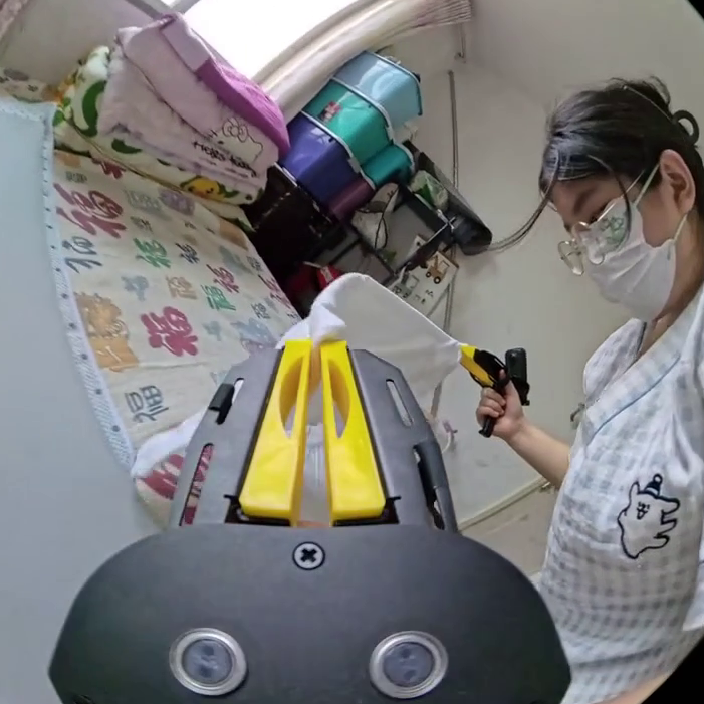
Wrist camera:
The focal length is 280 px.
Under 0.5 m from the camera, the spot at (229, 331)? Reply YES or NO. NO.
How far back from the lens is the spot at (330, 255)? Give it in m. The depth is 2.275 m.
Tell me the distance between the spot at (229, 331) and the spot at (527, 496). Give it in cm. My estimate is 257.6 cm.
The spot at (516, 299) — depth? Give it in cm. Around 197.7 cm.
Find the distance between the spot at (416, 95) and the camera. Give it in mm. Depth: 1325 mm.
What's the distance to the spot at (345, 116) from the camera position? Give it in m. Estimated at 1.314 m.
